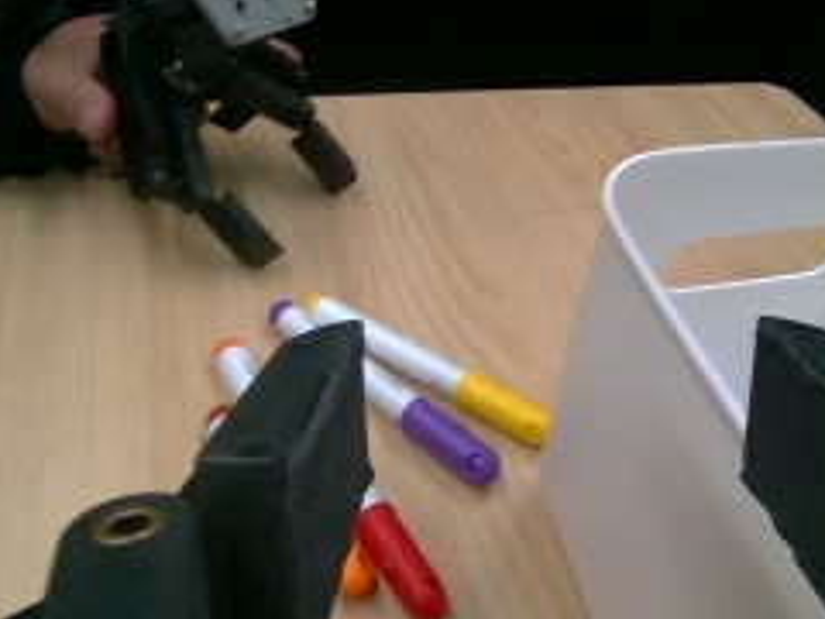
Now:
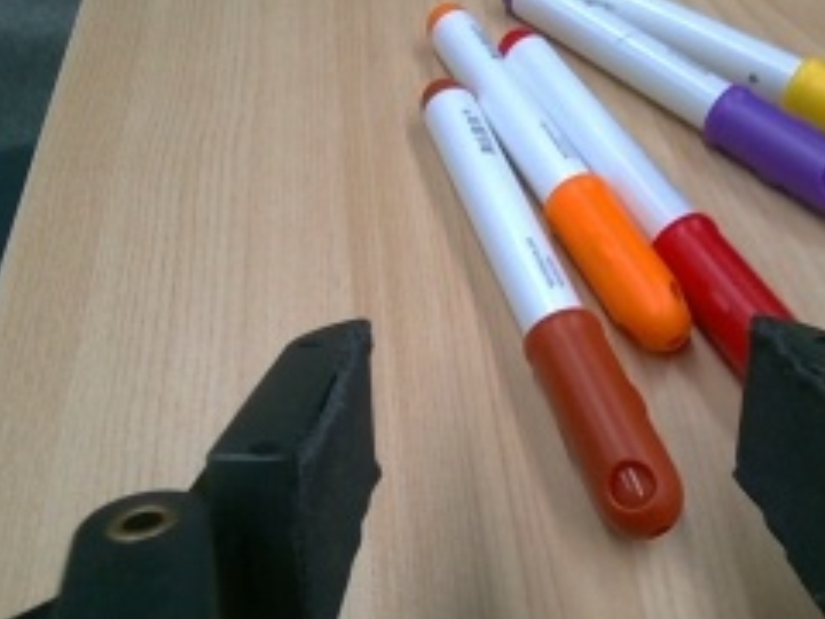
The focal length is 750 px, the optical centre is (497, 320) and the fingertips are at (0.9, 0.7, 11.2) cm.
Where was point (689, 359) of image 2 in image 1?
[377, 599]
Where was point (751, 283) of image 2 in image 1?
[410, 551]
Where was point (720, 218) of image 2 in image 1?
[402, 497]
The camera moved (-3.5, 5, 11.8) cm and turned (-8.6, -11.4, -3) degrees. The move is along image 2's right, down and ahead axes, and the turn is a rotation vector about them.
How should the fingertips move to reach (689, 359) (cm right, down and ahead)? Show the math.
Match in image 1: (377, 599)
Lens distortion: small
Corrected for the turn = (377, 599) rotated by (8.6, 11.4, 3) degrees = (519, 471)
Disparity in x = 519 - 689 = -170 px
Pixels from centre = 519 - 497 = 22 px
Depth = (focal length * move right - pixels from centre * move ahead) / disparity = (750 * (-3.5) - 22 * 11.8) / (-170) = (-2625 - 259.6) / (-170) = -2884.6 / (-170) = 17.0 cm
Right of the camera = (x - centre x) * depth / focal length = (689 - 497) * 17.0 / 750 = 4.4 cm
Down from the camera = (y - centre y) * depth / focal length = (359 - 320) * 17.0 / 750 = 0.9 cm
Offset = (right, down, depth) - fingertips = (4.4, 0.9, 17.0) - (0.9, 0.7, 11.2) = (3.5, 0.2, 5.8) cm
Is that point where the fingertips would close? no
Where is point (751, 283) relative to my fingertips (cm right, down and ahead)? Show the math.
Match in image 1: (410, 551)
Lens distortion: small
Corrected for the turn = (410, 551) rotated by (8.6, 11.4, 3) degrees = (552, 431)
Disparity in x = 552 - 751 = -199 px
Pixels from centre = 552 - 497 = 55 px
Depth = (focal length * move right - pixels from centre * move ahead) / disparity = (750 * (-3.5) - 55 * 11.8) / (-199) = (-2625 - 649) / (-199) = -3274 / (-199) = 16.5 cm
Right of the camera = (x - centre x) * depth / focal length = (751 - 497) * 16.5 / 750 = 5.6 cm
Down from the camera = (y - centre y) * depth / focal length = (283 - 320) * 16.5 / 750 = -0.8 cm
Offset = (right, down, depth) - fingertips = (5.6, -0.8, 16.5) - (0.9, 0.7, 11.2) = (4.7, -1.5, 5.3) cm
Is that point where the fingertips would close? no
